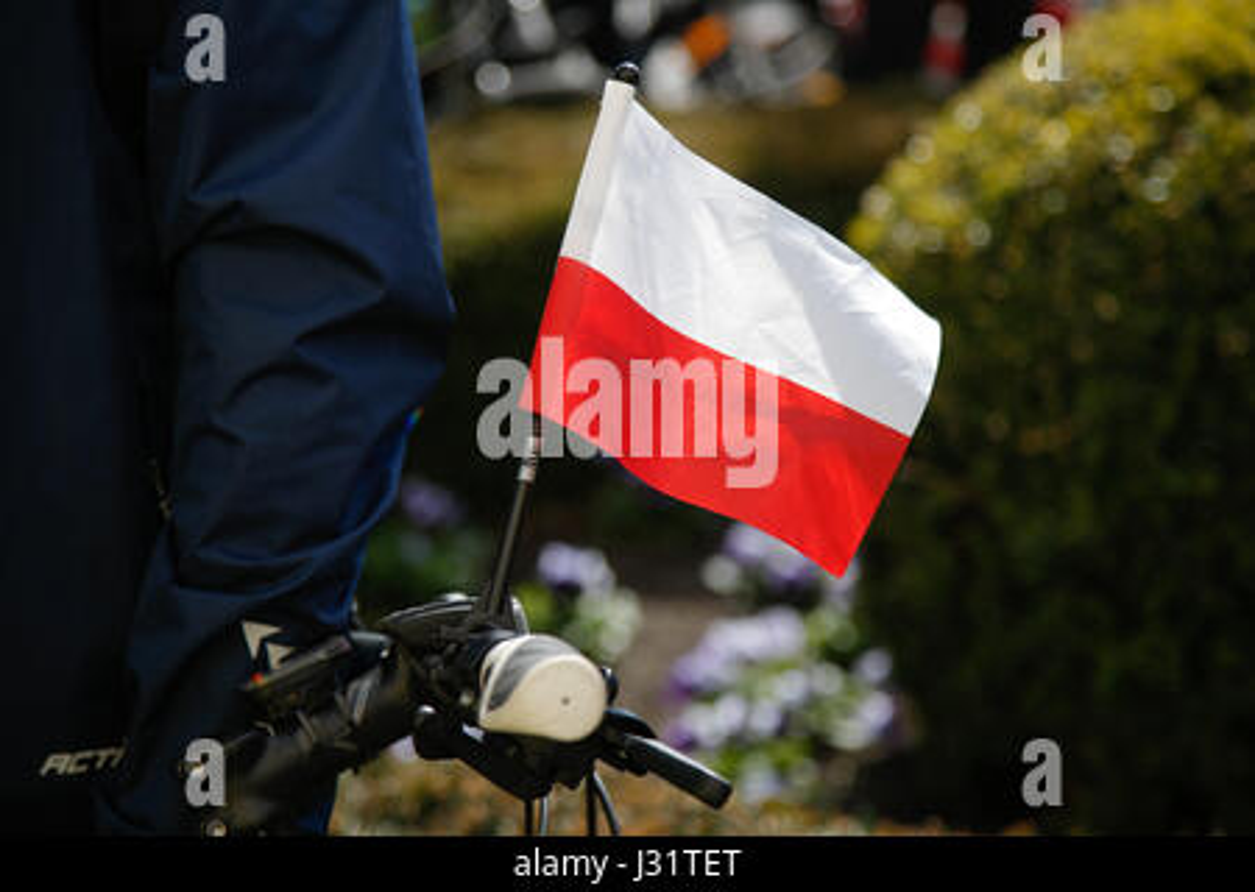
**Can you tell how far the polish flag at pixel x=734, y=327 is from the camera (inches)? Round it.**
Roughly 37 in from the viewpoint.

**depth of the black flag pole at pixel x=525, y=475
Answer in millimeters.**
884 mm from the camera.

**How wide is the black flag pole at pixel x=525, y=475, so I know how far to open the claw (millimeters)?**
6 mm wide.

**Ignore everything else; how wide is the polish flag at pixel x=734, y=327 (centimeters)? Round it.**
Looks like 21 cm.

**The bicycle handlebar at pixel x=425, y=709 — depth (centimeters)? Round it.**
It's about 88 cm away.

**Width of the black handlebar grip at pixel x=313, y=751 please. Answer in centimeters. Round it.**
I'd say 3 cm.

